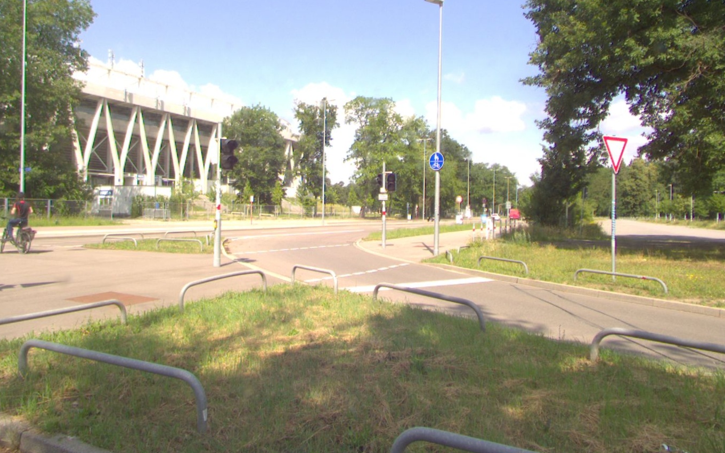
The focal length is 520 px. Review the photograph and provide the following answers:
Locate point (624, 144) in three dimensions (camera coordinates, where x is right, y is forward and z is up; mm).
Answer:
(5437, 11257, 1654)

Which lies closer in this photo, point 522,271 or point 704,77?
point 522,271

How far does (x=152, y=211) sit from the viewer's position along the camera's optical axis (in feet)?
199

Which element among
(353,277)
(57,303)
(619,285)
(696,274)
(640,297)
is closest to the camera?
(57,303)

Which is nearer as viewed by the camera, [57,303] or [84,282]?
[57,303]

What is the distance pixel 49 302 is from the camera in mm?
7729

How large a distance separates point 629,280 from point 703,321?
3534mm

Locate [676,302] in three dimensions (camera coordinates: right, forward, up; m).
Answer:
(5.38, 9.50, -1.25)

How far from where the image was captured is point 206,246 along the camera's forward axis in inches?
725

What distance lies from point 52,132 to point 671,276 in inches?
1823

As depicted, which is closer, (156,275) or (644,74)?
(156,275)

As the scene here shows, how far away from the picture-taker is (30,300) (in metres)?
7.88

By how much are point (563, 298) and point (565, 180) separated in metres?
24.5

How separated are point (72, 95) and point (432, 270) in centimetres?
4112

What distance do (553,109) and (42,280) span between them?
51.9 feet

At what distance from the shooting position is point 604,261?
16899mm

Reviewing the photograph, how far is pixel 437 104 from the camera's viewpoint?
59.8 feet

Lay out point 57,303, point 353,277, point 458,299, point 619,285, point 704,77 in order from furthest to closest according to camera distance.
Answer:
point 704,77
point 353,277
point 619,285
point 458,299
point 57,303

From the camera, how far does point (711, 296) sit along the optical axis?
1000cm

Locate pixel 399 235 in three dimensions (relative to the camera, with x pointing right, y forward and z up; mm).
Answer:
(2110, 31244, -509)

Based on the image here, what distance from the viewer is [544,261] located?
1607 cm

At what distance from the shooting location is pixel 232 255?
54.9ft

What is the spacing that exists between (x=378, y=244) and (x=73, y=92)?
1650 inches
